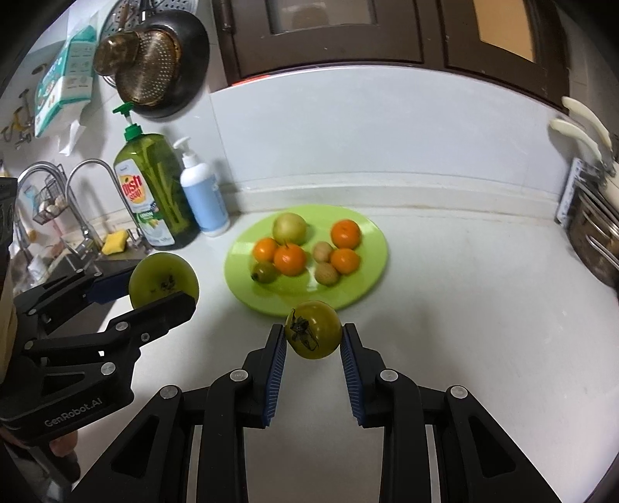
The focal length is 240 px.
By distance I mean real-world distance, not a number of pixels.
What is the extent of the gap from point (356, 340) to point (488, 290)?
0.831 ft

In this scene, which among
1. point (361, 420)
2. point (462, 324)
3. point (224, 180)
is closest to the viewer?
point (361, 420)

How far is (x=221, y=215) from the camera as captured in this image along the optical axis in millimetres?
395

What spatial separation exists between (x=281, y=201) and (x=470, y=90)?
1.313ft

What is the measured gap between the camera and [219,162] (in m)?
0.40

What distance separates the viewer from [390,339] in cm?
22.9

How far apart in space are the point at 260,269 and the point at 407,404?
0.25 m

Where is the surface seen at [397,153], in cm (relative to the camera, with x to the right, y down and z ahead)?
(14.2, -19.0, 35.0)

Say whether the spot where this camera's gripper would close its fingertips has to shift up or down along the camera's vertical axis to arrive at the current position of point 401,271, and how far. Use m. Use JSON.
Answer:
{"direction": "up", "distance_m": 0.030}

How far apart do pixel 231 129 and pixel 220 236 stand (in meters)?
0.20

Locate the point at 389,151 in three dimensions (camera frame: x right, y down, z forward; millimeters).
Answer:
(126, -192, 351)

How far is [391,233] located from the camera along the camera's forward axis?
14.00 inches

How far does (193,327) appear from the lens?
26.9 centimetres

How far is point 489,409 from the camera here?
148 mm

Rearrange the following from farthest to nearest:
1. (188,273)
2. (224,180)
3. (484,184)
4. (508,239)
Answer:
(224,180) > (484,184) > (508,239) > (188,273)

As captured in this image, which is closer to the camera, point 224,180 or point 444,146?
point 444,146

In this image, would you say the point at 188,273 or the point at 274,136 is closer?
the point at 188,273

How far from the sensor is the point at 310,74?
0.910 ft

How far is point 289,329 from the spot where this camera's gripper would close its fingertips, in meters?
0.02

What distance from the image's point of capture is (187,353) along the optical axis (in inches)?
9.50

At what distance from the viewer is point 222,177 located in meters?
0.42

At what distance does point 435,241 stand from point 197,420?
36.0 cm

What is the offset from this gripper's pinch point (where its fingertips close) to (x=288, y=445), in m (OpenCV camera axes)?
(-0.023, 0.118, 0.034)

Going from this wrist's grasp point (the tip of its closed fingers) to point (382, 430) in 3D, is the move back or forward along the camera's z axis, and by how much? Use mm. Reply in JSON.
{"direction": "forward", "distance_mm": 33}

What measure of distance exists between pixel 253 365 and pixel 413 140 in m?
0.39

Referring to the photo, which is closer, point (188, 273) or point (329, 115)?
point (188, 273)

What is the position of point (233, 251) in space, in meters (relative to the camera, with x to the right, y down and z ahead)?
(-0.119, -0.022, 0.340)
